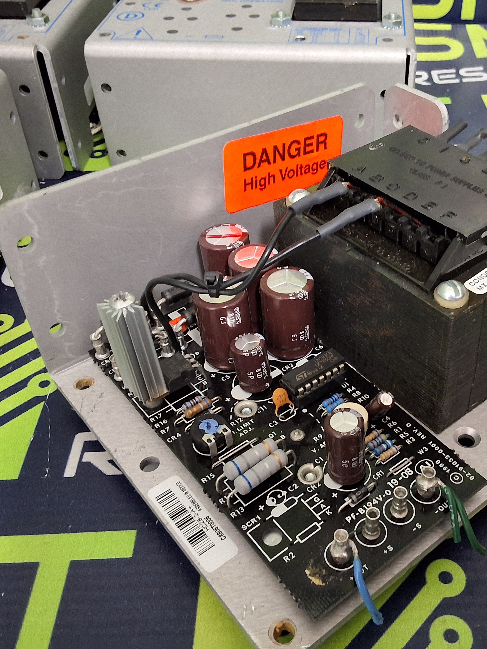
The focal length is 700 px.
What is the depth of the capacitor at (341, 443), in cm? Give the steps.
Opposite edges: (342, 410), (347, 485)
Real span ~ 1.9 cm
Span in pixels = sqrt((347 - 342)**2 + (485 - 410)**2) = 75 px
Distance = focal length * real span / span in pixels = 700 * 1.9 / 75 = 17.7 cm
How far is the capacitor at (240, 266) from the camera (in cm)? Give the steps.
Opposite edges: (259, 243), (254, 331)
Real span ~ 2.9 cm
Span in pixels = sqrt((259 - 254)**2 + (331 - 243)**2) = 88 px
Distance = focal length * real span / span in pixels = 700 * 2.9 / 88 = 23.1 cm
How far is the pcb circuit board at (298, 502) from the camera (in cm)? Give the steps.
Opposite edges: (122, 385), (316, 617)
Real span ~ 9.0 cm
Span in pixels = sqrt((316 - 122)**2 + (617 - 385)**2) = 302 px
Distance = focal length * real span / span in pixels = 700 * 9.0 / 302 = 20.9 cm
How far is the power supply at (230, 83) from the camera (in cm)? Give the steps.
Opposite edges: (92, 89), (411, 10)
Real span ~ 17.1 cm
Span in pixels = sqrt((411 - 92)**2 + (89 - 10)**2) = 329 px
Distance = focal length * real span / span in pixels = 700 * 17.1 / 329 = 36.4 cm
